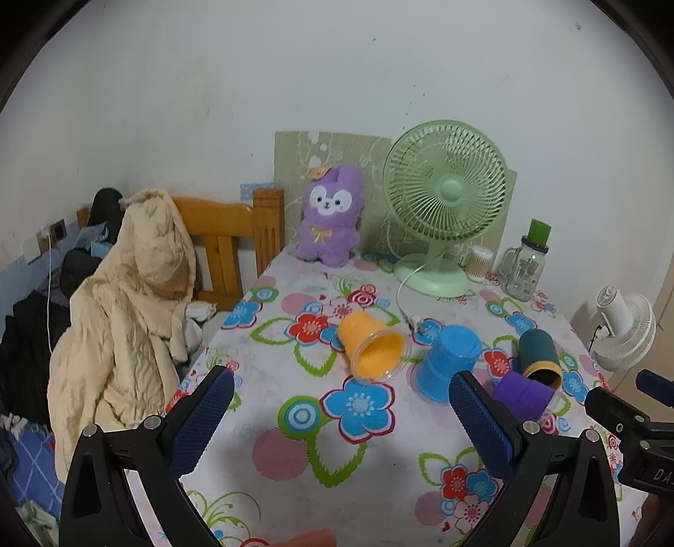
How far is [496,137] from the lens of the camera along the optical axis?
44.9cm

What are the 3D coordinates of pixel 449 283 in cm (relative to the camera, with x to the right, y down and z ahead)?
(22.4, -2.0, 49.7)

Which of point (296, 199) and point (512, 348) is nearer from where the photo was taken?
point (512, 348)

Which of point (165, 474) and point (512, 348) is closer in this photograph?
point (165, 474)

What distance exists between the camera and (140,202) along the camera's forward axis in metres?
0.521

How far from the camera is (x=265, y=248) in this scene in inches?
24.58

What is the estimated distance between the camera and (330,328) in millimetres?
389

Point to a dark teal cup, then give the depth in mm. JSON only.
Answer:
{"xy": [539, 351], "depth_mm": 282}

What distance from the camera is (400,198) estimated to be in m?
0.394

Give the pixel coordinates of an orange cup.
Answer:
(371, 347)

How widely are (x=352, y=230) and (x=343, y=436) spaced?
417mm

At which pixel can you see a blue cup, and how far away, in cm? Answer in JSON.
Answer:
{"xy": [447, 362], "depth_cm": 25.1}

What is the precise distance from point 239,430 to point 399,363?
0.214 meters

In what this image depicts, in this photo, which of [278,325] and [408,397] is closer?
[408,397]

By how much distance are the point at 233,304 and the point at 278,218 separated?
0.988 feet

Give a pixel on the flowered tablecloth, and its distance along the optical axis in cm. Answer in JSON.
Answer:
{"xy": [295, 463], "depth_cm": 20.9}

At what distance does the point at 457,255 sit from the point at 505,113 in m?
0.400

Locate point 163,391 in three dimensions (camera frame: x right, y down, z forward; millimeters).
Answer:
(-286, 160, 327)

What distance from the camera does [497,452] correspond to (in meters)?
0.060

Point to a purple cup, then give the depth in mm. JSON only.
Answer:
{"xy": [522, 396], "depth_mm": 220}

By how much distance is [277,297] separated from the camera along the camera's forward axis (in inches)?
17.55

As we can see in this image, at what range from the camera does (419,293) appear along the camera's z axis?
497mm
